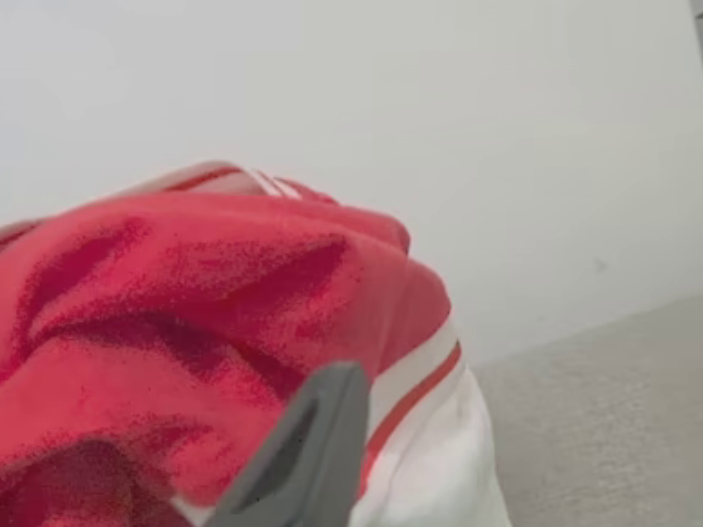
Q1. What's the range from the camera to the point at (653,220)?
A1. 0.555 meters

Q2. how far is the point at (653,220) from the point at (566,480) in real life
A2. 0.297 meters

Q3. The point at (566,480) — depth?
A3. 0.304 meters

